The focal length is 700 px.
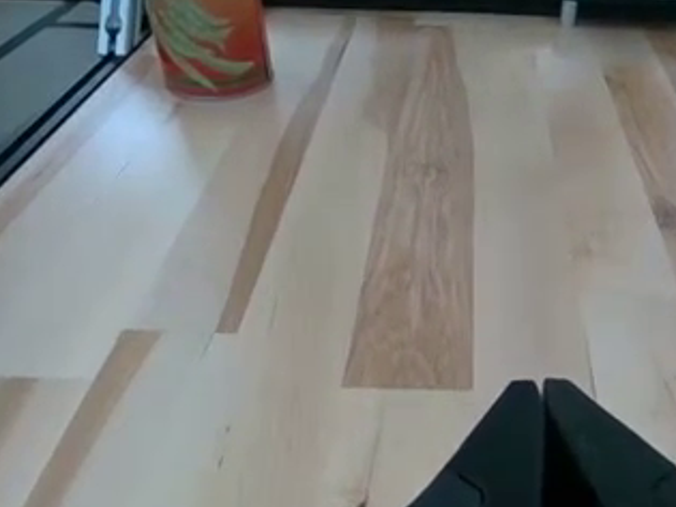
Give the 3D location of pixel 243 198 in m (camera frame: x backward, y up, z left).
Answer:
(-0.359, 0.026, 0.044)

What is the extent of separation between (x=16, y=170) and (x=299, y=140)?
145mm

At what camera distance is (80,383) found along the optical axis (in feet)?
0.87

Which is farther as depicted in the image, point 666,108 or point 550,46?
point 550,46

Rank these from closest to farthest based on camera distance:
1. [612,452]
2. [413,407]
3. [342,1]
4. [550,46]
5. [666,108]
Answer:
[612,452], [413,407], [666,108], [550,46], [342,1]

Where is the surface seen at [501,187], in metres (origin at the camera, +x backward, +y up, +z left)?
(-0.350, 0.033, -0.084)

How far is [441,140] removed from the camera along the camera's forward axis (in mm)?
394

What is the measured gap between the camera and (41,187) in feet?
1.25

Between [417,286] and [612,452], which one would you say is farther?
[417,286]

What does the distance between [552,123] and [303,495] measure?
27.7 cm

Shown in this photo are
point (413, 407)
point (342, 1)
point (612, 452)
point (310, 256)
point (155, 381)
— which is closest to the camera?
point (612, 452)

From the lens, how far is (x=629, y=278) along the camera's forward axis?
28.5 cm

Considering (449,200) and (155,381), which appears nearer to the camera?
(155,381)

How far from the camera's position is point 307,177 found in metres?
0.37

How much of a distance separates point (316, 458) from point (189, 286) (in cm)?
10.9

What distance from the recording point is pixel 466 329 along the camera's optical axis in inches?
10.61

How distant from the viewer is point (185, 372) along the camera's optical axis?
0.869 feet

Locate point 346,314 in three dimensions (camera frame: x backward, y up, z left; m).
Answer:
(-0.283, -0.025, -0.004)

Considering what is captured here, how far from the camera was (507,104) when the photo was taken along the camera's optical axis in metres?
0.43

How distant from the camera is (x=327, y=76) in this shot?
478mm

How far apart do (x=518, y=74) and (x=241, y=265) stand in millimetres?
253

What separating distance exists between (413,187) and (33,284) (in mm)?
174

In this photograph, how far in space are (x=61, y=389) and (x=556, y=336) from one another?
0.596ft
